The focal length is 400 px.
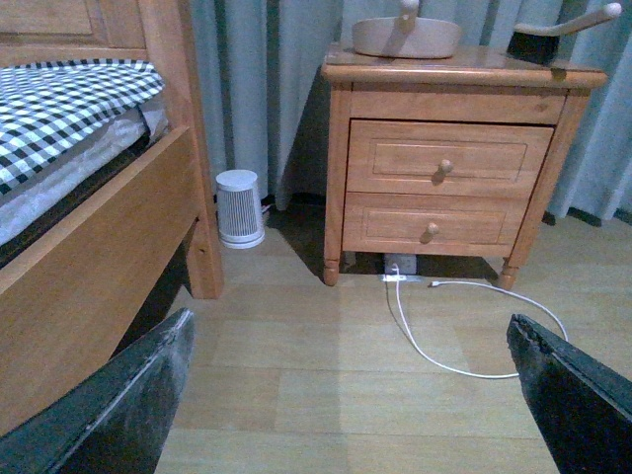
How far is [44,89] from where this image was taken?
452 mm

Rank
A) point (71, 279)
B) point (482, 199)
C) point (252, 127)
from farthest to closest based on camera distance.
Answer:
1. point (252, 127)
2. point (482, 199)
3. point (71, 279)

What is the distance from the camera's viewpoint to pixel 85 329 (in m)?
0.39

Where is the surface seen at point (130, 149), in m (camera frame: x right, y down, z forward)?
(-0.258, -0.130, 0.549)

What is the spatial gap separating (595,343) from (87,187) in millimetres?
950

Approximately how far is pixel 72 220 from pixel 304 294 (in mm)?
606

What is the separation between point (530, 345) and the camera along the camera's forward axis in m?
0.09

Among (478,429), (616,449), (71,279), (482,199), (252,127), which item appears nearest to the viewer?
(616,449)

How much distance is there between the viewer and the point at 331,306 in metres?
0.90

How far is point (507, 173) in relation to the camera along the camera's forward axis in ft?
2.56

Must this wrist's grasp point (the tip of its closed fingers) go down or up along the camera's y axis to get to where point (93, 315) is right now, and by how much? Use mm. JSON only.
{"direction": "down", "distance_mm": 53}

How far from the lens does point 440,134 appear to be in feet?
2.45

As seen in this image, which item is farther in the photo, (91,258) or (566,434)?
(91,258)

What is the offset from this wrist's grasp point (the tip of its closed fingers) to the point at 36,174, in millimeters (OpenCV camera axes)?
(-262, -83, 252)

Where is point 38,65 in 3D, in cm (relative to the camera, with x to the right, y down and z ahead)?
(-41.1, -26.2, 58.0)

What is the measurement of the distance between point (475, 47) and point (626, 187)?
2.168 ft

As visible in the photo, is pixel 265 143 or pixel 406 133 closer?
pixel 406 133

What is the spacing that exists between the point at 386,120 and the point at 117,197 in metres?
0.50

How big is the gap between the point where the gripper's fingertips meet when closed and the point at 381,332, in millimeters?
757

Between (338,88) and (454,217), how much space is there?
365 millimetres

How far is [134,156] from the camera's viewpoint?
550 millimetres

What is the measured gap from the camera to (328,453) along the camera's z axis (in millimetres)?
608

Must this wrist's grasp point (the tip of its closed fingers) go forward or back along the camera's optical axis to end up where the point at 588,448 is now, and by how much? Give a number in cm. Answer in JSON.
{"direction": "back", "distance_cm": 2.6}

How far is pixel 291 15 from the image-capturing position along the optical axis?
92.4 cm

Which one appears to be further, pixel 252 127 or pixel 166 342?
pixel 252 127

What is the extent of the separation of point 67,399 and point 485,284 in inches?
39.02

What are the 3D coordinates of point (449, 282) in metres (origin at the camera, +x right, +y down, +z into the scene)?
(0.326, 0.098, 0.953)
